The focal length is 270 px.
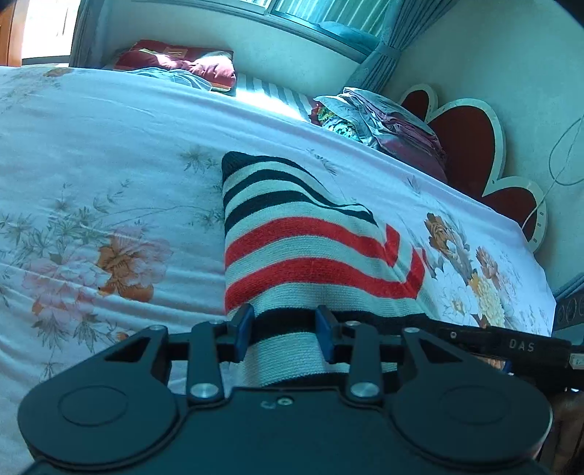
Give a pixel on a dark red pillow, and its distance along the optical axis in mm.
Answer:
(182, 61), 1089 mm

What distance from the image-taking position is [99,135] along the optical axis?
0.25m

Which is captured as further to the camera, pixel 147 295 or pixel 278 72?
pixel 278 72

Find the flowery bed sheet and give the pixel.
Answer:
(91, 164)

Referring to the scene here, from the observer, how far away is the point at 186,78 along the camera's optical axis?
0.72 metres

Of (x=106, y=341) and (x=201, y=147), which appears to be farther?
(x=201, y=147)

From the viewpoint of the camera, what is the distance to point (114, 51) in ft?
3.78

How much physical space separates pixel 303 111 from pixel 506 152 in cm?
117.2

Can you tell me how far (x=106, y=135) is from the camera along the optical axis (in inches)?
10.03

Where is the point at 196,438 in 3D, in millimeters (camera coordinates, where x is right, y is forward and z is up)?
(-19, 44, -39)

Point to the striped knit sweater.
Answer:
[310, 249]

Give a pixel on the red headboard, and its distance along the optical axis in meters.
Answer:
(467, 145), 1.214 meters

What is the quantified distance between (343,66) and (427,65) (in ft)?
2.23

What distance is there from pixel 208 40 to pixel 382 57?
116.7 centimetres

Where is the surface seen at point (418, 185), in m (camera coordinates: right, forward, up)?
(0.291, 0.539, 0.137)

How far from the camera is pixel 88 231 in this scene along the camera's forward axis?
0.616ft

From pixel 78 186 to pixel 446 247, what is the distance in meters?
0.54

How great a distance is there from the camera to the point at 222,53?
1.25 meters

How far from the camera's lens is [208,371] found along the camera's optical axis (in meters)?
0.07

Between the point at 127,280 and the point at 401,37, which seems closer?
the point at 127,280

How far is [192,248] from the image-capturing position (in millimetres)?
221
